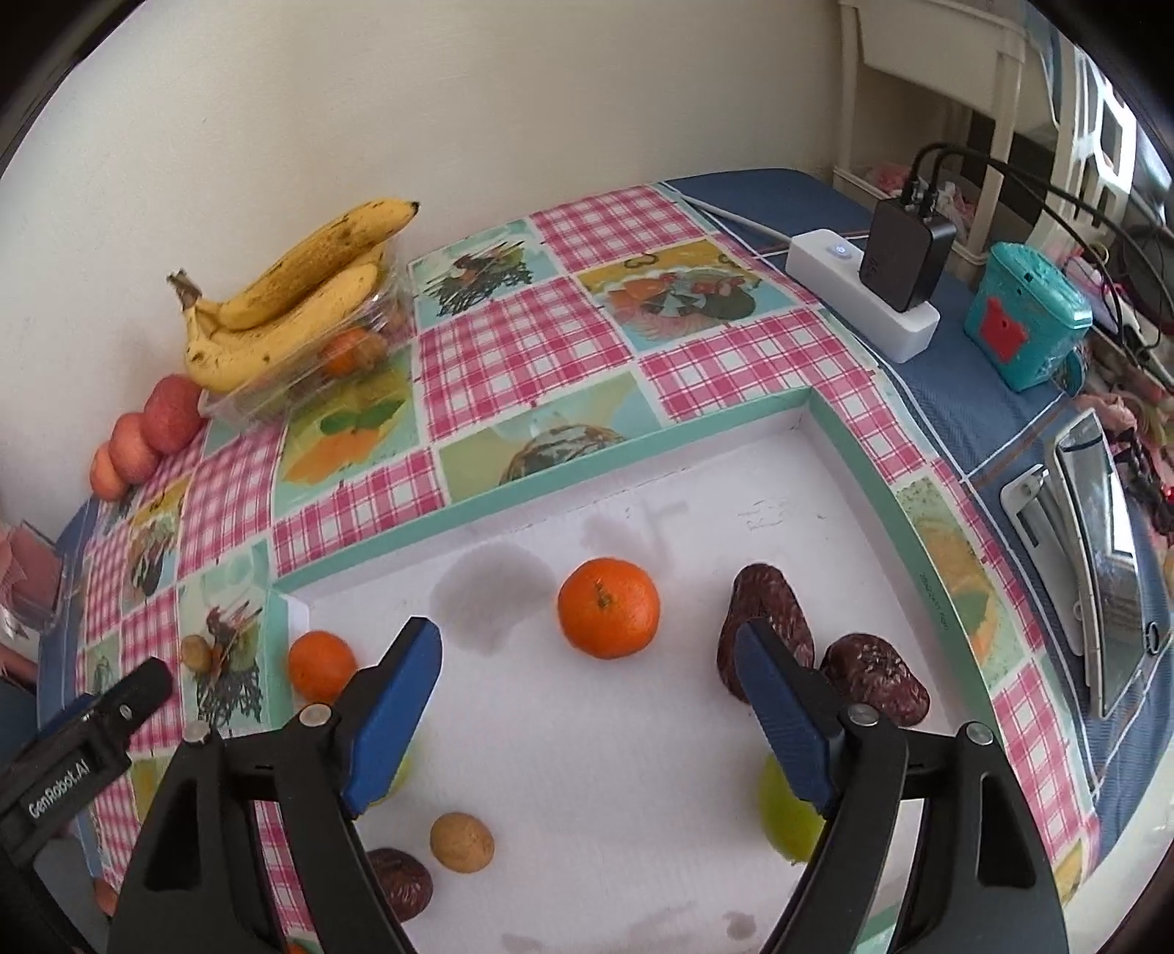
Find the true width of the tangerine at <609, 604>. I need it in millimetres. 38
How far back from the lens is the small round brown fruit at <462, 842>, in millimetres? 129
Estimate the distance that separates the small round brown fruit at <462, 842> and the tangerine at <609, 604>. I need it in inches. 4.3
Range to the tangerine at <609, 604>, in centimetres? 15.6
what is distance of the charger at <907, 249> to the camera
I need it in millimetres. 175
